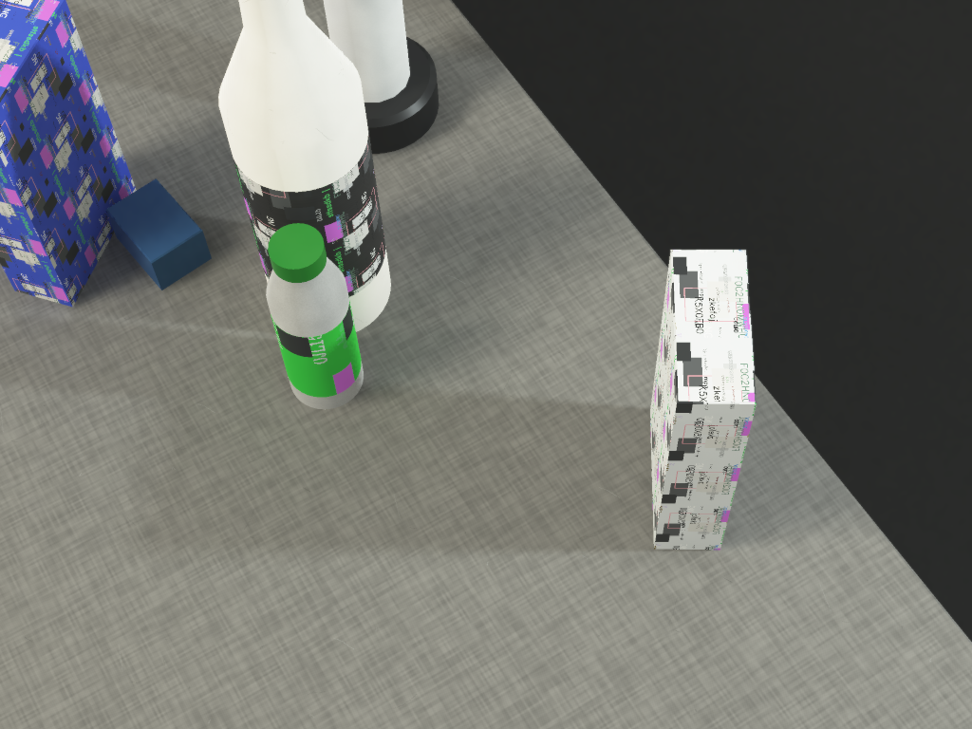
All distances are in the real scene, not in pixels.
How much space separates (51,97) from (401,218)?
23.5 centimetres

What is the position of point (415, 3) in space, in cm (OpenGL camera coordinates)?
(-5.0, 25.7, -109.7)

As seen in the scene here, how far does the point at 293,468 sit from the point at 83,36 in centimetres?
38.5

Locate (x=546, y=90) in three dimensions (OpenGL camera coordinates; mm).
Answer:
(80, 363, -2040)

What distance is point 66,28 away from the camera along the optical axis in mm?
875

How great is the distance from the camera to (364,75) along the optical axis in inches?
38.73

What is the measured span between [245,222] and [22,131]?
7.15 inches

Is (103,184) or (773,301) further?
(773,301)

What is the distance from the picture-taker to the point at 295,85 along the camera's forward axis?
776 mm

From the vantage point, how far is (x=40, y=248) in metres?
0.919

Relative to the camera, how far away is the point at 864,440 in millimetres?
1762

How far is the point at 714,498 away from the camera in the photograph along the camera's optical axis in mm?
818

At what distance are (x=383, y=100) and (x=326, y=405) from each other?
21.5 cm

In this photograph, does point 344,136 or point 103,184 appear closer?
point 344,136

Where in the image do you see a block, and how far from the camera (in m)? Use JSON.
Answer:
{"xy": [158, 233], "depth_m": 0.961}

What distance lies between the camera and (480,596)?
0.866 meters

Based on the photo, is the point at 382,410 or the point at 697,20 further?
the point at 697,20

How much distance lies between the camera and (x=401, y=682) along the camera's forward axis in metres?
0.842
